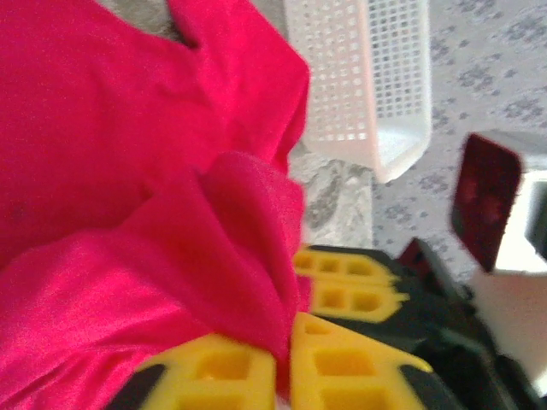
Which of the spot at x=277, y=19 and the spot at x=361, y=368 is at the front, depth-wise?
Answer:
The spot at x=361, y=368.
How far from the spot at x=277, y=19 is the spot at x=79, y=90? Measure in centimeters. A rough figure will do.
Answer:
Approximately 24 centimetres.
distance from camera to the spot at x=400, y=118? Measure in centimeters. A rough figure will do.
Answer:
Approximately 52 centimetres.
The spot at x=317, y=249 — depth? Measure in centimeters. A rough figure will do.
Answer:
Approximately 15 centimetres.
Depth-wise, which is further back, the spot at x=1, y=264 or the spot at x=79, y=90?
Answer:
The spot at x=79, y=90.
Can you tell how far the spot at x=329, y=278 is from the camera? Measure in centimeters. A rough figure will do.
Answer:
Approximately 13 centimetres.
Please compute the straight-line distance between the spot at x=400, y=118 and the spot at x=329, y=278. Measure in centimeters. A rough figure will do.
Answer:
Approximately 46 centimetres.
